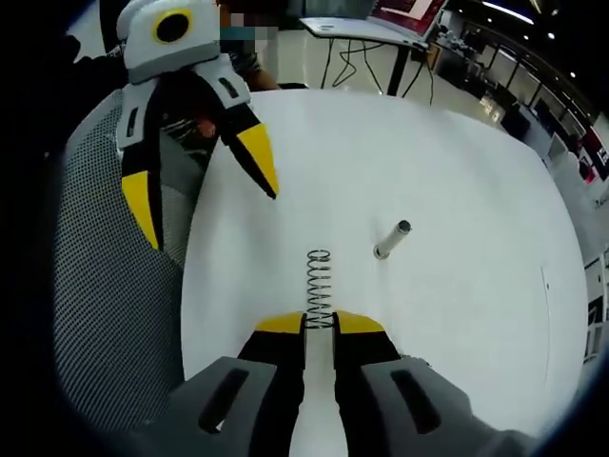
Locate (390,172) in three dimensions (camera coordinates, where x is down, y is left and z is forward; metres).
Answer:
(-0.070, -0.106, 0.252)

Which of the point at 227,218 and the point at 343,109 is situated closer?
the point at 227,218

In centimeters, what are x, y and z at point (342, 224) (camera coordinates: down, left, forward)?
(0.0, -3.1, 21.1)

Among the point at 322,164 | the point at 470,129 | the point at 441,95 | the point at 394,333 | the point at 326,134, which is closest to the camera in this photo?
the point at 394,333

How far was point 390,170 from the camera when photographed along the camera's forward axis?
0.830 feet

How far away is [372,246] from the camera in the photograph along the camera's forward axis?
20.0 centimetres

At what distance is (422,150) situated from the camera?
0.28m

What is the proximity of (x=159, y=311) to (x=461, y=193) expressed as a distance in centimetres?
42.9

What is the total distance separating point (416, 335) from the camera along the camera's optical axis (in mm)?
156

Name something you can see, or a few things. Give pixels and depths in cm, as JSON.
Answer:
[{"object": "spring", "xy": [318, 280], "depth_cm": 18.2}]

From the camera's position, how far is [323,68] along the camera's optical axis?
2.06 metres

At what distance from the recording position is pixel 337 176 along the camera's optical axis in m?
0.24

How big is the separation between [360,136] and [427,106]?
27.7 cm

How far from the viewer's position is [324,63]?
217.4 cm

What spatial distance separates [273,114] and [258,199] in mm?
184

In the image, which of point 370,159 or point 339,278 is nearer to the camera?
point 339,278

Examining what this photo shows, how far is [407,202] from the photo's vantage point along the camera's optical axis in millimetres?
230

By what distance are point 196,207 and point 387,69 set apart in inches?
134.43
